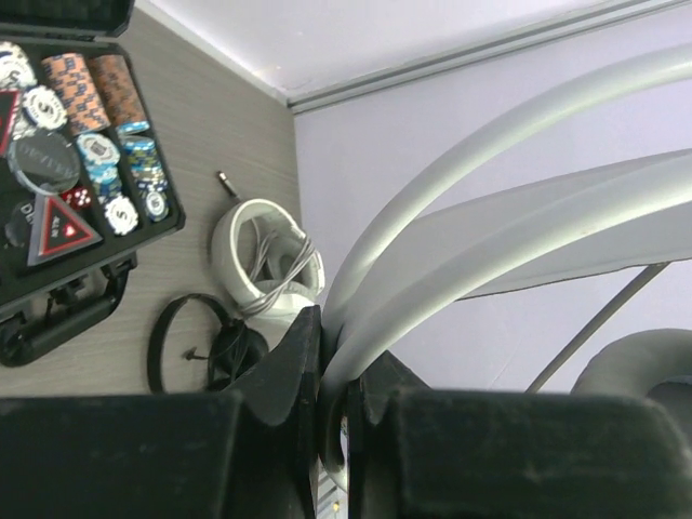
How far into the scene is point column 647, row 494, counting from the camera?
A: 0.6in
B: 2.5in
C: 5.1in
D: 1.2in
Answer: D
Point column 389, row 314 or point column 210, row 142, which one's closer?
A: point column 210, row 142
B: point column 389, row 314
Answer: B
What distance separates point column 149, row 304 from the camera?
A: 21.7in
B: 11.7in
Answer: A
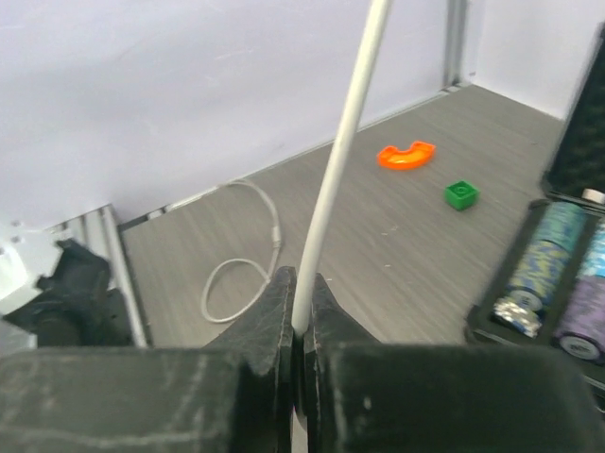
How far into the scene is point column 117, row 281, counting from the camera?
A: 13.9in
B: 21.7in
Answer: B
Point column 388, row 281 or point column 551, row 59, which one's closer?
A: point column 388, row 281
B: point column 551, row 59
Answer: A
What distance separates point column 233, row 269 from the camera?
A: 21.2in
B: 35.2in
Answer: A
